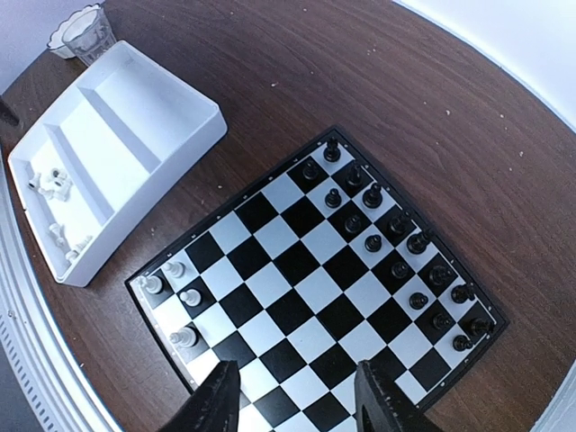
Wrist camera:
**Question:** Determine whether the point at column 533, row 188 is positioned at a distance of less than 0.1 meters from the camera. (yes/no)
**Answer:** No

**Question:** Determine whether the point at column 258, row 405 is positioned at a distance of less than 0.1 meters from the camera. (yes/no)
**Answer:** No

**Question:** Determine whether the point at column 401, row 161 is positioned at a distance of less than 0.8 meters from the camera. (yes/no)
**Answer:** Yes

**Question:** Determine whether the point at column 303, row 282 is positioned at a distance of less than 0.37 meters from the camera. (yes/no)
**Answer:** Yes

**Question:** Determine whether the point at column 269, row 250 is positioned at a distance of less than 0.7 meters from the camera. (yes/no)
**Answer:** Yes

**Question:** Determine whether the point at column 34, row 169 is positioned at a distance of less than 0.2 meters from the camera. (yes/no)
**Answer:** No

